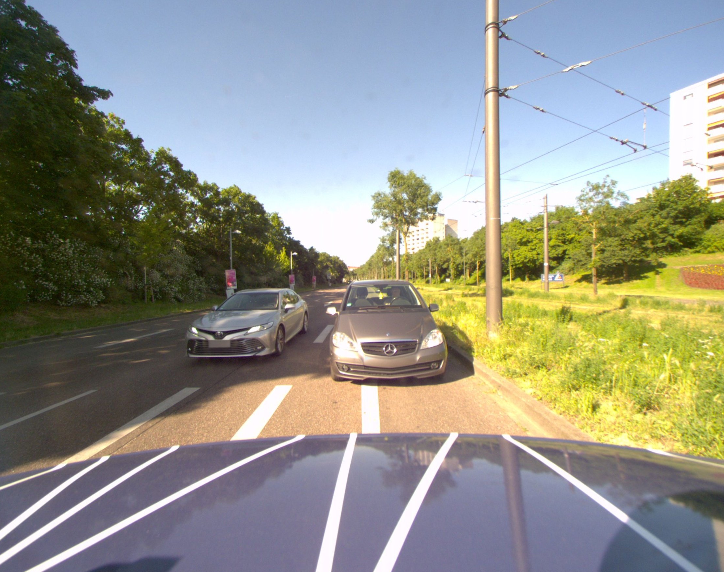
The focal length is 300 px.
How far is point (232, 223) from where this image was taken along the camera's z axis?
3316 cm

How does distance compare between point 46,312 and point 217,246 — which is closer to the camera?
point 46,312

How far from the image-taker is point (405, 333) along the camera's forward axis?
14.5 ft

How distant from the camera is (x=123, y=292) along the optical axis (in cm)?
1671

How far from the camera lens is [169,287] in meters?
19.6

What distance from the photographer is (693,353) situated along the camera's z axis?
492cm

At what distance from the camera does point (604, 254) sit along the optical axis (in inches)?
1319

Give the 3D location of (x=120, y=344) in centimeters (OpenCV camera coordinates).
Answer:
(-745, 178, 891)

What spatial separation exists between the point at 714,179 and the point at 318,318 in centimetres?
8826

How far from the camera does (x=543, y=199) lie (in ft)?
80.7

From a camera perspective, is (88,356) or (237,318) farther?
(88,356)

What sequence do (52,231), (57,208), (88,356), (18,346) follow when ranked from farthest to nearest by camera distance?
1. (52,231)
2. (57,208)
3. (18,346)
4. (88,356)

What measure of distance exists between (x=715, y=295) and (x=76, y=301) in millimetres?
45071

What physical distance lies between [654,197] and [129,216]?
179ft

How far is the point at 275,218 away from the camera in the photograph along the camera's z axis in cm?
5543

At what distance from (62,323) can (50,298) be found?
8.13ft

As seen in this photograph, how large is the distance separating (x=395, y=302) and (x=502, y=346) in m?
2.34

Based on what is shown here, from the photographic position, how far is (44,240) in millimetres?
15157

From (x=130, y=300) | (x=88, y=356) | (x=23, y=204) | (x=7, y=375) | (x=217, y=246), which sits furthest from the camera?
(x=217, y=246)

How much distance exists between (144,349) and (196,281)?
60.9ft

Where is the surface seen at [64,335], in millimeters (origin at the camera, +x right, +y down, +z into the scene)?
(-10388, 1734, 10038)

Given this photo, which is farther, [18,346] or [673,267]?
[673,267]

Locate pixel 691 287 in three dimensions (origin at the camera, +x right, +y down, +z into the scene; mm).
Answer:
(31358, 180, 29324)
